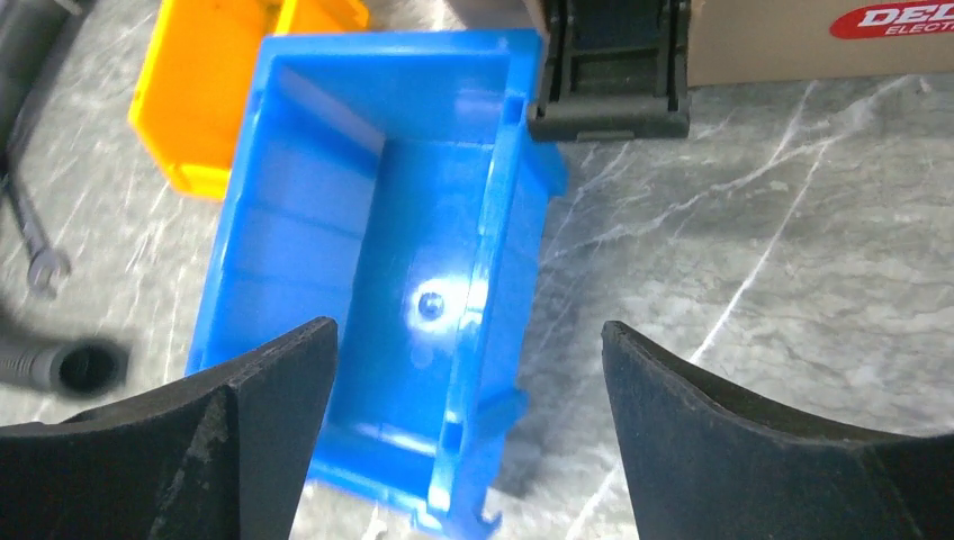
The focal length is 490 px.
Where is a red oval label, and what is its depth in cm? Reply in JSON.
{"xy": [856, 28], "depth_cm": 21.0}
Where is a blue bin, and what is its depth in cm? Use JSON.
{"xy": [395, 182], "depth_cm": 34.4}
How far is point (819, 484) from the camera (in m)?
0.05
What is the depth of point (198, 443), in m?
0.08
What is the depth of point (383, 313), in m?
0.33
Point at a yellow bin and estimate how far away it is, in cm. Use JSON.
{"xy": [194, 84], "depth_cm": 36.2}
